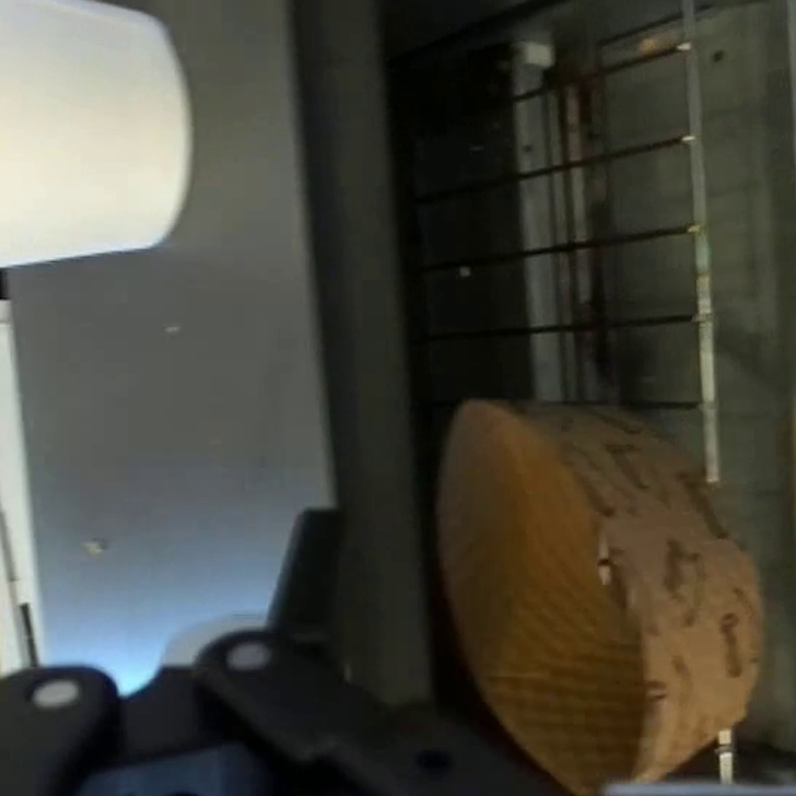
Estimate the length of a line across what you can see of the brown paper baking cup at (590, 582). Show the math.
Actual size ~ 7.8 cm
Opposite edges: (453, 617), (738, 546)
Size in pixels = sqrt((738 - 453)**2 + (617 - 546)**2) = 294 px
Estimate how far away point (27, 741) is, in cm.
10.0
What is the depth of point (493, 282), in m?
0.40
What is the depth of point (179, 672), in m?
0.12
